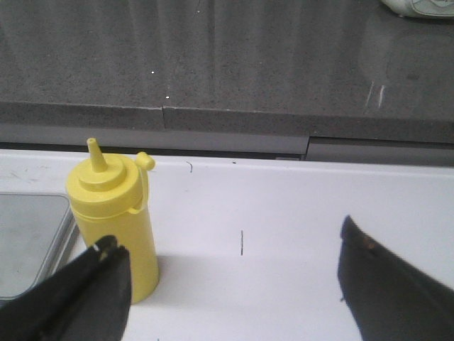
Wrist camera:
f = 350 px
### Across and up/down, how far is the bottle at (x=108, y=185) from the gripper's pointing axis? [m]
left: 0.096, then down: 0.042

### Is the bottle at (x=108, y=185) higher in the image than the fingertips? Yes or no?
Yes

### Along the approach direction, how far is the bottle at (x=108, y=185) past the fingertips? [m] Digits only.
0.153

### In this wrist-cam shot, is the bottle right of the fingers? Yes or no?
No

